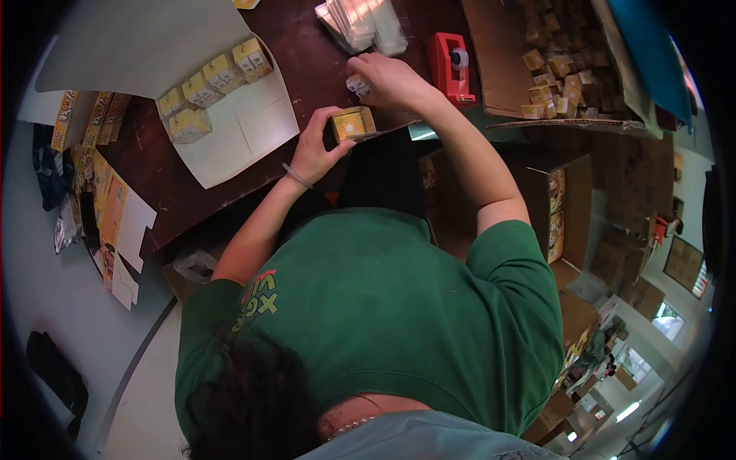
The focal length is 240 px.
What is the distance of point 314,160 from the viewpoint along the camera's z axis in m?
0.348

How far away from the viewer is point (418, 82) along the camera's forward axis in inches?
10.95

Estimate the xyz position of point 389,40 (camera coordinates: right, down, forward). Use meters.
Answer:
(0.048, -0.324, 0.318)

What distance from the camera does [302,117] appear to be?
38.4 centimetres

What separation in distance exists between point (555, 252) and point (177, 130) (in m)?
1.077

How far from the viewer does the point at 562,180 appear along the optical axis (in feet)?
1.749

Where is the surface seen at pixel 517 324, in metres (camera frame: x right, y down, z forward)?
(0.142, 0.091, 0.168)

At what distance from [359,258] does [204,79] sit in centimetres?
36.3

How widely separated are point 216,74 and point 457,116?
37.1 cm

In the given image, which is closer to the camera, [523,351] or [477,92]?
[523,351]

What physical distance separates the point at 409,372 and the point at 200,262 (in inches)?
26.29

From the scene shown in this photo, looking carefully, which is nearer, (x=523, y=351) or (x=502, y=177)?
(x=523, y=351)

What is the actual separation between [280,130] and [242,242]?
0.202 m

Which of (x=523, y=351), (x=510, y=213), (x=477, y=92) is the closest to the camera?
(x=523, y=351)

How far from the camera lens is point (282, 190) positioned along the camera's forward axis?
365 mm

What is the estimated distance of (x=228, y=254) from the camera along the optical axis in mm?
346

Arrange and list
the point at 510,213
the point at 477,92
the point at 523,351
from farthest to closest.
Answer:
1. the point at 477,92
2. the point at 510,213
3. the point at 523,351

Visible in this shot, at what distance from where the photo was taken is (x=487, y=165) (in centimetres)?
29.5

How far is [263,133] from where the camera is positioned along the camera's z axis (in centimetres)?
36.9

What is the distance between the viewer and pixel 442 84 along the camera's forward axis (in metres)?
0.364

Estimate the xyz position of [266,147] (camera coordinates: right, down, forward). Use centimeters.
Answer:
(-16.9, -13.6, 37.5)

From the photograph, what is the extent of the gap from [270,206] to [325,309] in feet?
0.727
